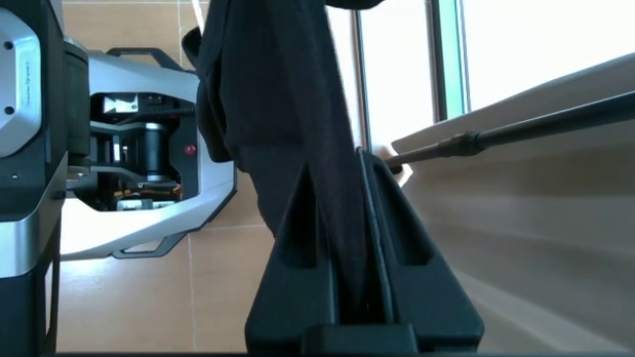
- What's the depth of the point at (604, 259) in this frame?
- Approximately 0.499 meters.
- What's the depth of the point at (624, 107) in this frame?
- Approximately 0.233 meters.
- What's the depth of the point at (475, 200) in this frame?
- Approximately 0.818 meters.
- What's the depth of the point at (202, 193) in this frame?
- Approximately 0.903 meters.
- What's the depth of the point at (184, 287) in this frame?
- Approximately 1.171 meters.
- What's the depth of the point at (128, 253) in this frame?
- Approximately 0.918 meters.
